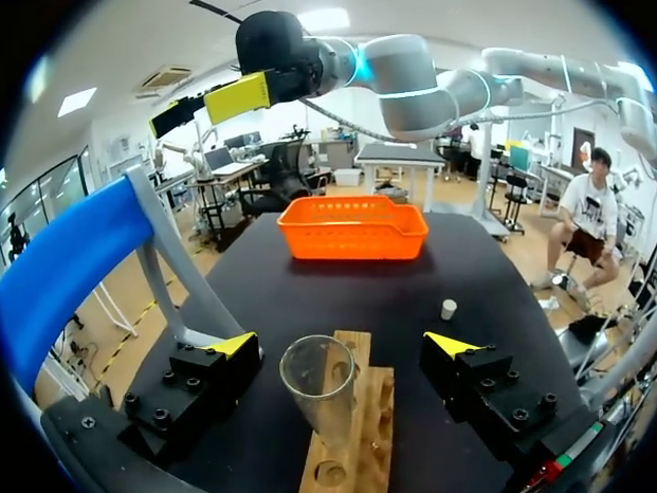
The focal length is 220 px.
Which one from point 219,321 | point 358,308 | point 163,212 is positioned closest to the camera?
point 163,212

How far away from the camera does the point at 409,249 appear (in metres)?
0.417

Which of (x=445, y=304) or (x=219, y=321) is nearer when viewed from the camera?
(x=219, y=321)

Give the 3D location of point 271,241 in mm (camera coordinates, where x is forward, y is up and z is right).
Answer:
(554, 12, -144)

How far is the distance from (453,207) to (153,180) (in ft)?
17.316

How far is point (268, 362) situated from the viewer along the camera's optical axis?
267 mm

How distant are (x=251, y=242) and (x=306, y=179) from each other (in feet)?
4.901

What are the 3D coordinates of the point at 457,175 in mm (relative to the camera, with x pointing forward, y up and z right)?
(3997, 1532, 2688)

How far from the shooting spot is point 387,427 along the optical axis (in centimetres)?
16.4

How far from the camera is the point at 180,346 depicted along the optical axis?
28.3 cm

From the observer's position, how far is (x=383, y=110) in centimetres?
29.3

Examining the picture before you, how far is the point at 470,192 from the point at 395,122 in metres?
3.703

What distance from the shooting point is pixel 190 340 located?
0.281 metres

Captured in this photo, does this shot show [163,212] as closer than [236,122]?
Yes

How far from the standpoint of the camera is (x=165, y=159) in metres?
2.063

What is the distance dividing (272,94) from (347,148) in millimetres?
3729

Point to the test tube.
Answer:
(320, 386)

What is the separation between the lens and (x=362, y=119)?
14.298ft
